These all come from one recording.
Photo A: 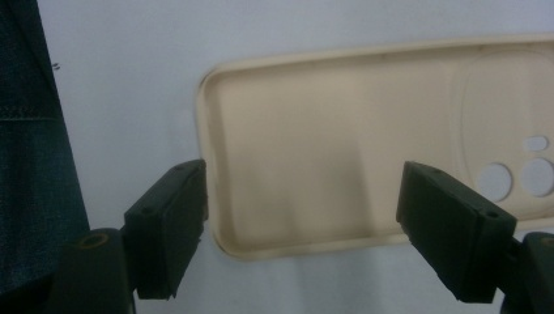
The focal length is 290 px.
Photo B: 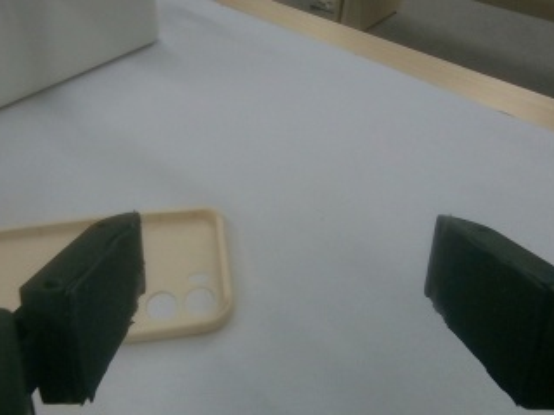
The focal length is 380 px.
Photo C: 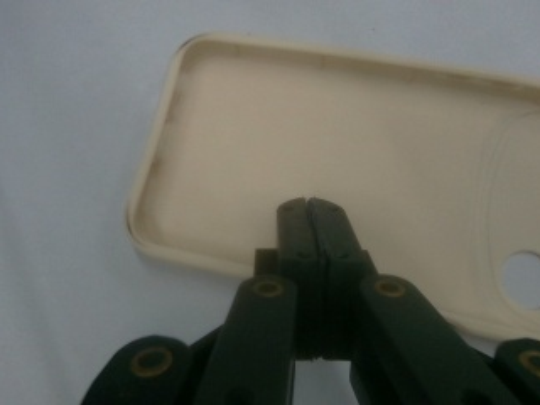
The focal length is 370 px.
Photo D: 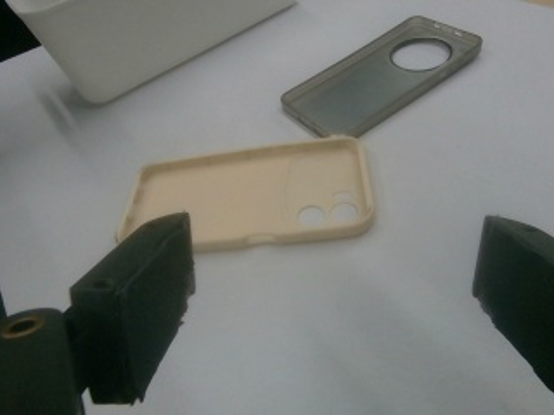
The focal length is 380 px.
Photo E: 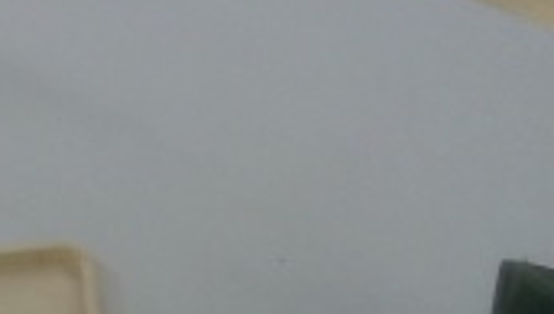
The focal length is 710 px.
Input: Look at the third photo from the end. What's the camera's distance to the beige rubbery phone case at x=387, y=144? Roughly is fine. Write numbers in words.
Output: Five inches
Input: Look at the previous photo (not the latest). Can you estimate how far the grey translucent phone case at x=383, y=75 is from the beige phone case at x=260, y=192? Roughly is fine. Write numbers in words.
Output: Six inches
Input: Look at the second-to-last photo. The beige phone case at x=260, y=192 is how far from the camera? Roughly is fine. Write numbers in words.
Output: Ten inches
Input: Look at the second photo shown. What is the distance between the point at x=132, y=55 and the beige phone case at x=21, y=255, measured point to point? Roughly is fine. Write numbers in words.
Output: Ten inches
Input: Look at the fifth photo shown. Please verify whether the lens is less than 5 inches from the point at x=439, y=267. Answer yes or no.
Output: No
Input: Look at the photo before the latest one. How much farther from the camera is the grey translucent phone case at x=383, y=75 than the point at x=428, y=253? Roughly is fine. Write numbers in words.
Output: Four inches
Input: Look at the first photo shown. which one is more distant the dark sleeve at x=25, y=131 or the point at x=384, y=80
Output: The dark sleeve at x=25, y=131
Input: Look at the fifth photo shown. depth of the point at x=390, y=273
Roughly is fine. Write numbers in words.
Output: Ten inches
